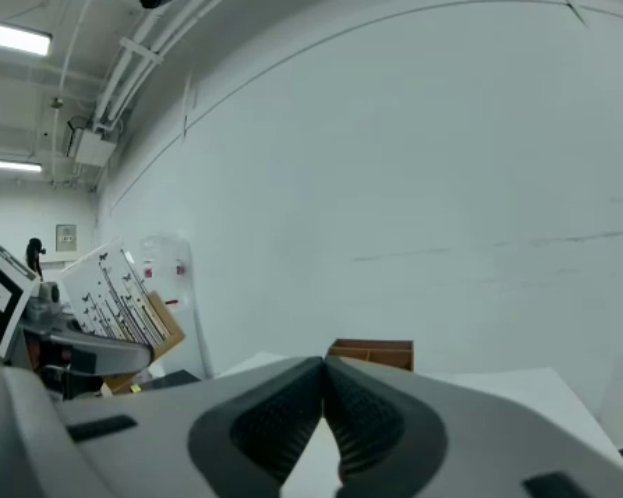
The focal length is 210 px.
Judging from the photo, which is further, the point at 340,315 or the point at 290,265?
the point at 290,265

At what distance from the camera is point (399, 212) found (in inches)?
26.13

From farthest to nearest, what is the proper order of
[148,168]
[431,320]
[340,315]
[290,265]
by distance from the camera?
[148,168] > [290,265] > [340,315] > [431,320]

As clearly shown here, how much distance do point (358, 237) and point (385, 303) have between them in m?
0.248

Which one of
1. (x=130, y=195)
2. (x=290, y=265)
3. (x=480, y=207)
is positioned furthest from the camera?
(x=130, y=195)

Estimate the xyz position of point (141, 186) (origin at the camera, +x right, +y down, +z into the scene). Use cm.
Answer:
(-175.8, -65.4, 181.2)

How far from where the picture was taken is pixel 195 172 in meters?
1.251

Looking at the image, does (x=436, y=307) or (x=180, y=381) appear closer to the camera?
(x=436, y=307)

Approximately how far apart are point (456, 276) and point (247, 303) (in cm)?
91.2

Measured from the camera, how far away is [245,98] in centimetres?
103.0

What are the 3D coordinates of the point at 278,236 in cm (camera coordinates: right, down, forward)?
(-14.6, -5.5, 91.2)

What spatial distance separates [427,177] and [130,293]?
2.529ft

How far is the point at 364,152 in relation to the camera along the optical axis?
2.352 ft

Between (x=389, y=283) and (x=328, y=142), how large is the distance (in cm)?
58.5

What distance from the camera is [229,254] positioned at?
107.6 centimetres

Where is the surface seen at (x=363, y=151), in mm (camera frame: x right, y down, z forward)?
(186, -358, 720)

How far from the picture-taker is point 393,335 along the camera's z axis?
67.2 cm

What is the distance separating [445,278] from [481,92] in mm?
655

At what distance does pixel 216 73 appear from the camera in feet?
4.016

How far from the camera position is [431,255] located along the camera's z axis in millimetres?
614

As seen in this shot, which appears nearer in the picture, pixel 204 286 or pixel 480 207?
pixel 480 207

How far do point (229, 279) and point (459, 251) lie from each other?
1045 millimetres

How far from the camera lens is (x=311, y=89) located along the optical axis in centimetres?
82.2
